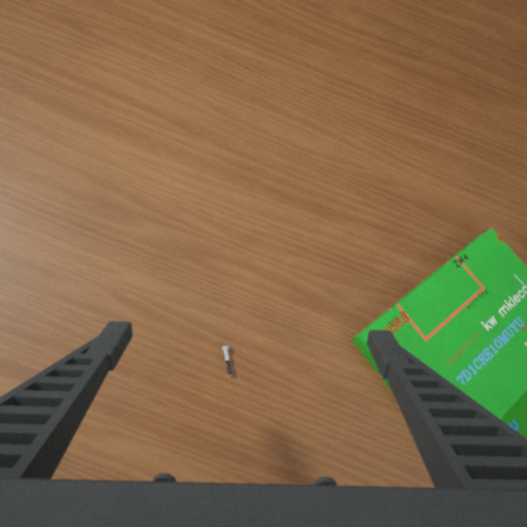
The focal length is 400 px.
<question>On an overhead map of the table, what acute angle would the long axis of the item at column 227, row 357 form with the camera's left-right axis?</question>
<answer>roughly 78 degrees</answer>
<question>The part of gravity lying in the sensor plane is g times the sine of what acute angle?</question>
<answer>roughly 23 degrees</answer>
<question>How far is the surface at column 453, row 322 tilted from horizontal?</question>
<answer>roughly 0 degrees</answer>
